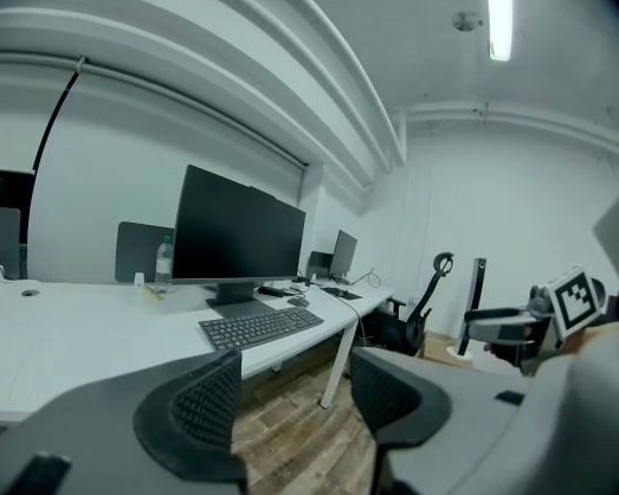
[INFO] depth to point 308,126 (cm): 133.4
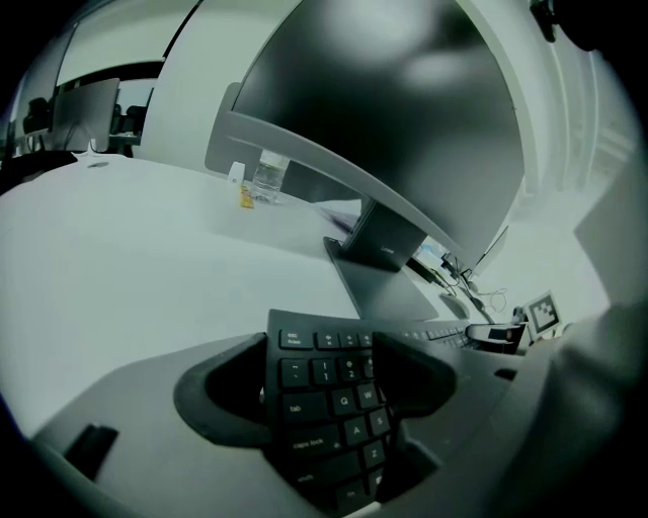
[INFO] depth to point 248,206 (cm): 28.0
